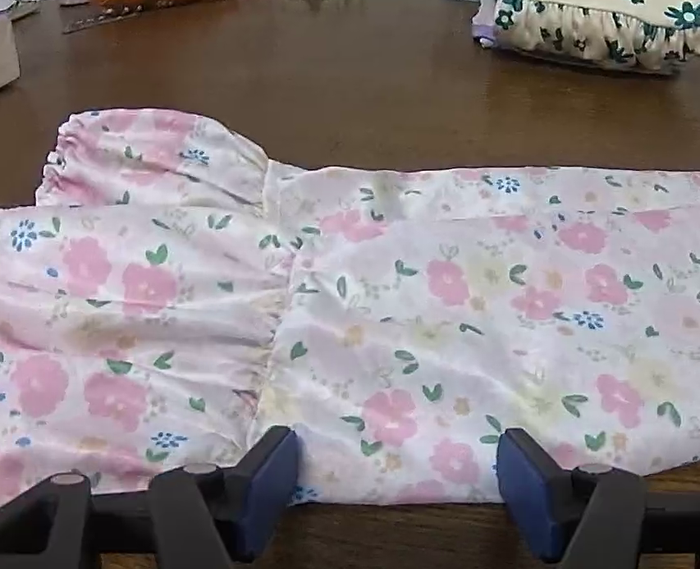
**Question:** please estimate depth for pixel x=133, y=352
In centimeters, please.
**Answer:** Approximately 18 centimeters.

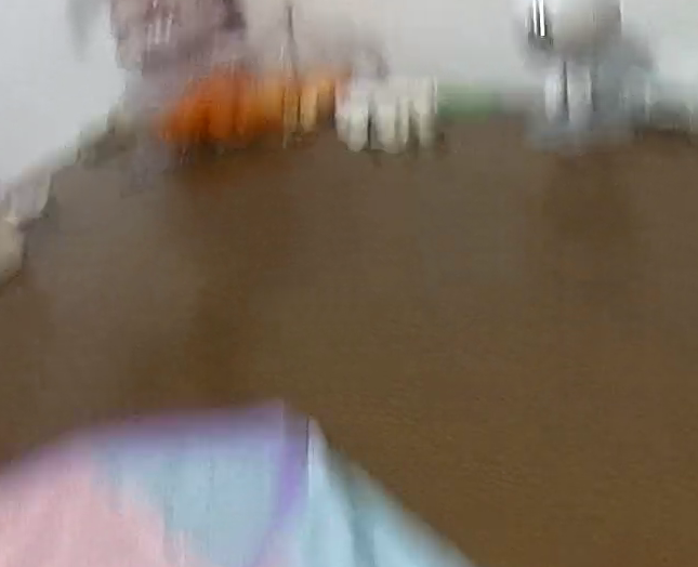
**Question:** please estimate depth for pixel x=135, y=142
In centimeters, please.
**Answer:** Approximately 92 centimeters.

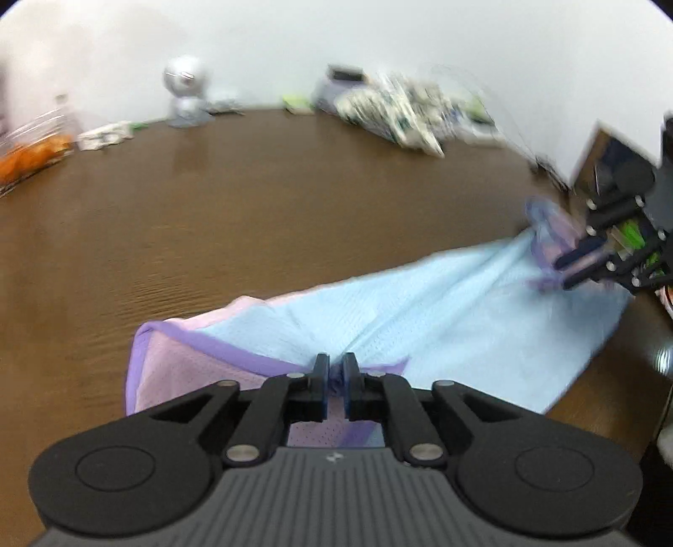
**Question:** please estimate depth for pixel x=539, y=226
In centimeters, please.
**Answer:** Approximately 34 centimeters.

